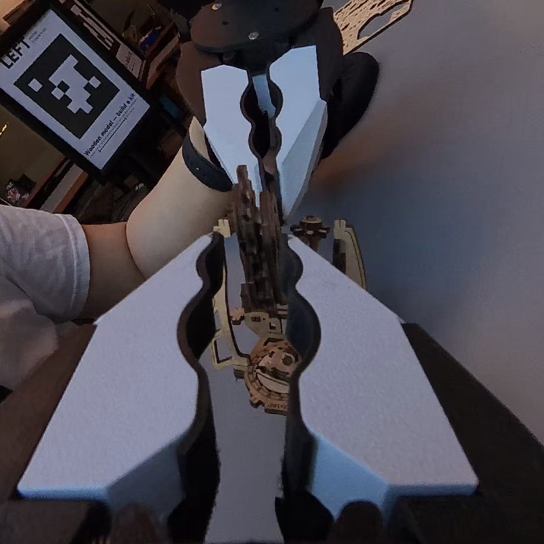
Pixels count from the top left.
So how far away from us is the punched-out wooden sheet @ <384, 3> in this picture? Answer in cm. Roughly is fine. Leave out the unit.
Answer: 49
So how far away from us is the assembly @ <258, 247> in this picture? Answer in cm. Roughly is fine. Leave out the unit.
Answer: 15
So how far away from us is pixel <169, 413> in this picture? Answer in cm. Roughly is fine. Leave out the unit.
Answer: 7
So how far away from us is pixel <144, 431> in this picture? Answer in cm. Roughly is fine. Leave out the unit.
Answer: 7
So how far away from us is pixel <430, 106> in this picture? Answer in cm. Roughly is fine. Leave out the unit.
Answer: 30
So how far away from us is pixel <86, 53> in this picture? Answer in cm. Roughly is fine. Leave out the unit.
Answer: 92
